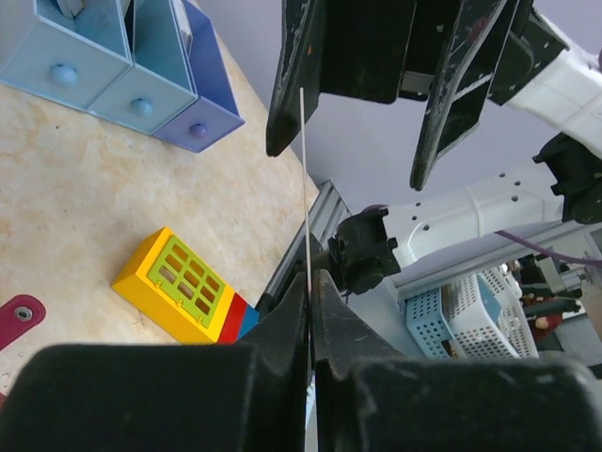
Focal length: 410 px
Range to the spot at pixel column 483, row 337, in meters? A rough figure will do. 0.78 m
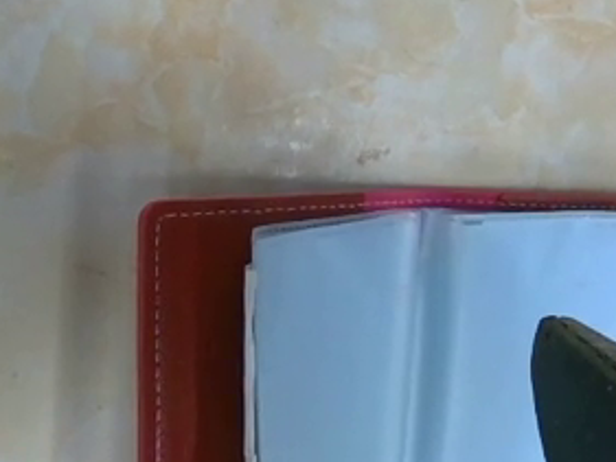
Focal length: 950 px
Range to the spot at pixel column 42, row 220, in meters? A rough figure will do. 0.20 m
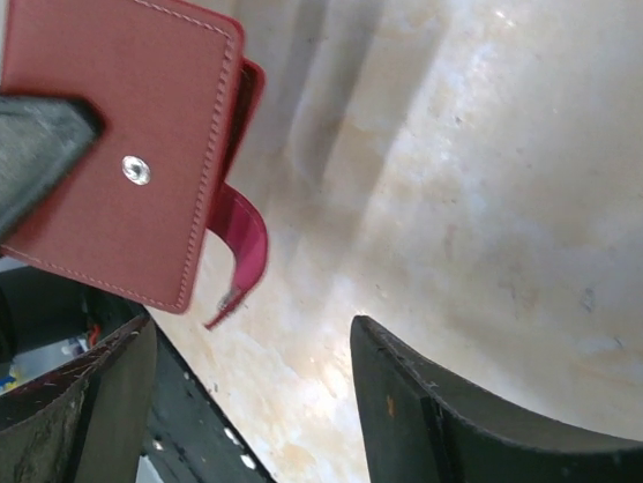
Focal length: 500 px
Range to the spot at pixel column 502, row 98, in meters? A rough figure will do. 0.13 m
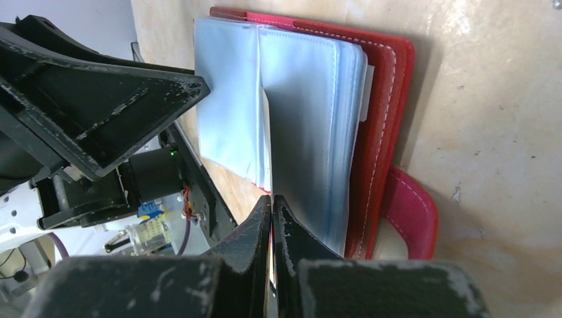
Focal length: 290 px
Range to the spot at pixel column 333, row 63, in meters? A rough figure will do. 0.10 m
